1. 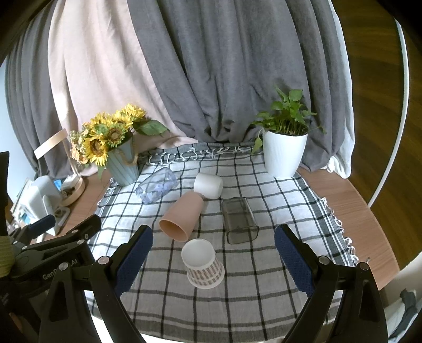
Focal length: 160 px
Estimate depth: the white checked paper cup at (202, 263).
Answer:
The depth is 21.3 centimetres.
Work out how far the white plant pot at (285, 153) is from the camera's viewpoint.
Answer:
Around 42.3 centimetres.
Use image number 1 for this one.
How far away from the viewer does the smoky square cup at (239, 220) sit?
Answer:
I'd say 38.3 centimetres.
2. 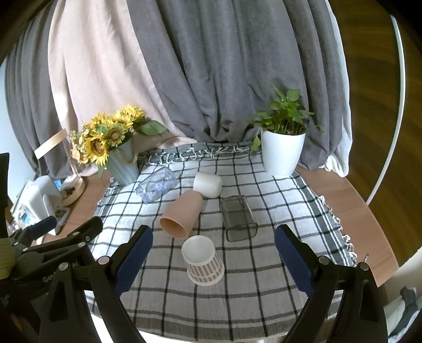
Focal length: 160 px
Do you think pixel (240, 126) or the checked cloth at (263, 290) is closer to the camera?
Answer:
The checked cloth at (263, 290) sits closer.
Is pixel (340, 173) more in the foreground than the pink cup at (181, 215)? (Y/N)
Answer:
N.
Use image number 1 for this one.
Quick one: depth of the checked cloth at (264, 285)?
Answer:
It's about 24.8 centimetres away.
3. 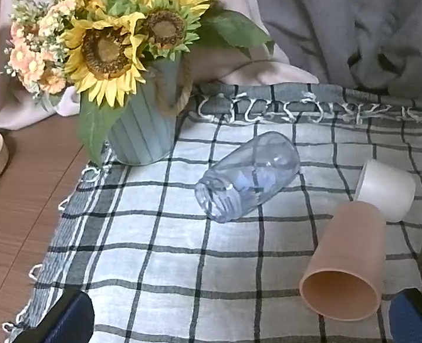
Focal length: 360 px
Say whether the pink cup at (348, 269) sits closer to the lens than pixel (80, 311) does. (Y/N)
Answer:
N.
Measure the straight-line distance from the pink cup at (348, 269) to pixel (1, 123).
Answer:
That's roughly 69.1 centimetres.
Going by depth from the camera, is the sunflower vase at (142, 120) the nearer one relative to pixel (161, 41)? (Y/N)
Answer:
N.
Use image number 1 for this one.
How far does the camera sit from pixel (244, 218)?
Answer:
Estimated at 38.4 centimetres.
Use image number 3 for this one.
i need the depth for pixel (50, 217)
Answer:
It's about 44.8 centimetres away.
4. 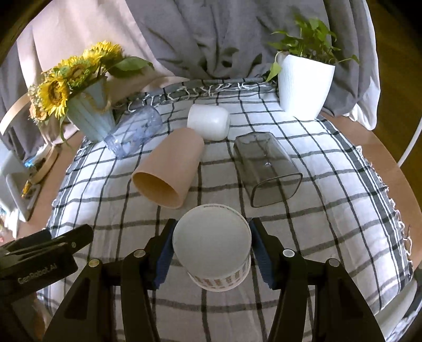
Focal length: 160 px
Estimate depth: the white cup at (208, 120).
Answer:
Estimated at 25.8 centimetres.
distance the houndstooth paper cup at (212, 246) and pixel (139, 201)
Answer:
Best guess: 18.1 centimetres.
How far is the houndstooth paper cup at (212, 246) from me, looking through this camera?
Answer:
9.1 centimetres, roughly.
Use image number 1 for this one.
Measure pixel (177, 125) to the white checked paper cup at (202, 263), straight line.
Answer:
I get 58.4 centimetres.
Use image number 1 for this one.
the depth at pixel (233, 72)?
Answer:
I'd say 40.8 centimetres.
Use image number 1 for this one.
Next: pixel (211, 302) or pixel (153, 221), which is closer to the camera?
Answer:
That would be pixel (211, 302).
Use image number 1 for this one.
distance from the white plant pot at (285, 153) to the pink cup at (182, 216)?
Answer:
32.4 centimetres
